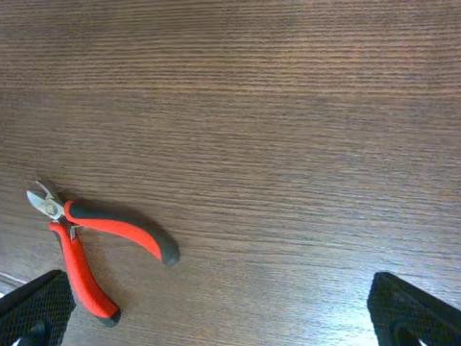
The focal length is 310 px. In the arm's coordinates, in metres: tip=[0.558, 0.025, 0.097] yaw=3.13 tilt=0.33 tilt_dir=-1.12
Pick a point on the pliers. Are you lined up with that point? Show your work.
Pliers: pixel (71, 214)
Going straight down, the gripper lands at: (242, 206)
Error right in the picture ≈ -0.111 m
Error up in the picture ≈ -0.008 m
Picture right, in the arm's axes = (cos(yaw), sin(yaw)) = (cos(3.13), sin(3.13)) = (-1.000, 0.012)
Picture up, in the arm's axes = (-sin(yaw), cos(yaw)) = (-0.012, -1.000)
Move = error right × picture right + error up × picture up = -0.111 × (-1.000, 0.012) + (-0.008) × (-0.012, -1.000) = (0.111, 0.007) m
Goal = tip + move = (0.558, 0.025) + (0.111, 0.007) = (0.669, 0.032) m
Distance to move = √(0.111² + 0.007²) = 0.111 m
Lined up (within 0.02 m)? 0.111 ≥ 0.02, so no
